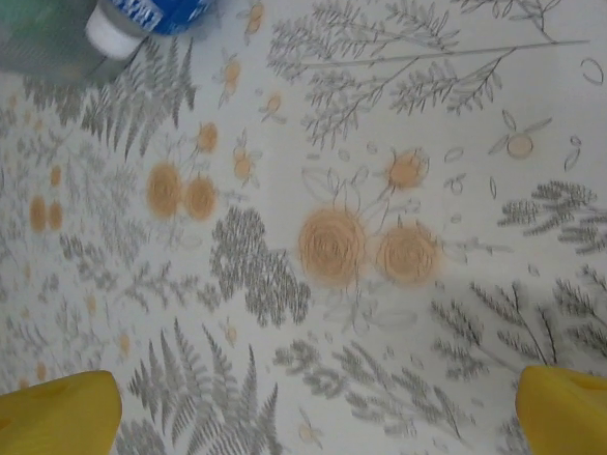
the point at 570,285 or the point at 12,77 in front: The point at 570,285.
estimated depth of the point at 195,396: 0.27 m.
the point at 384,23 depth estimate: 0.19 m.
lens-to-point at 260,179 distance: 0.24 m.
